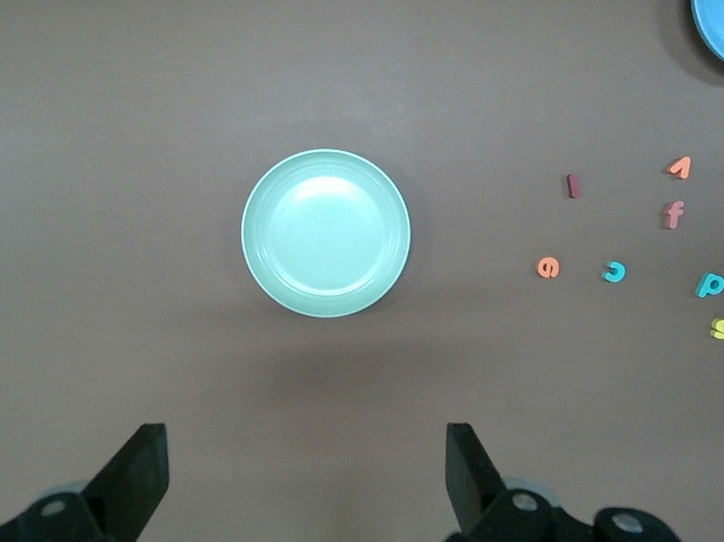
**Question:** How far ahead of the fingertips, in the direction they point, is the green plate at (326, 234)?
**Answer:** Roughly 0.417 meters.

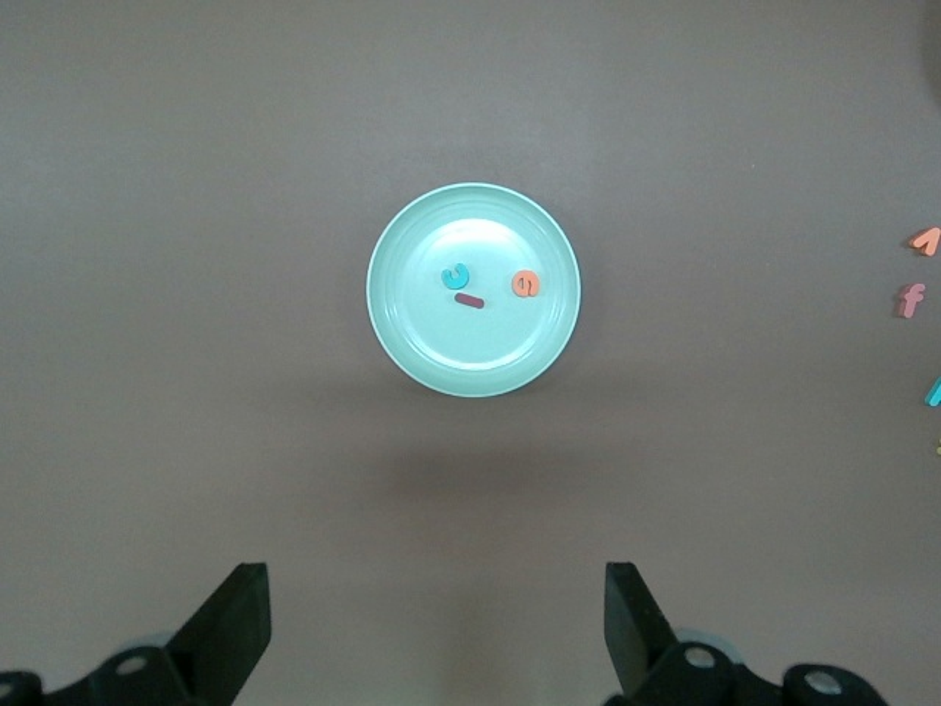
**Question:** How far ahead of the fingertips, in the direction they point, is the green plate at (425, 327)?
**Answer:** Roughly 0.398 meters.

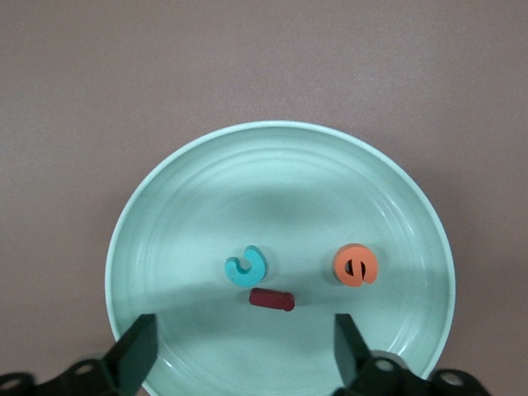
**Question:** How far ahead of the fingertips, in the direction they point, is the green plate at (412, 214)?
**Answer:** Roughly 0.018 meters.

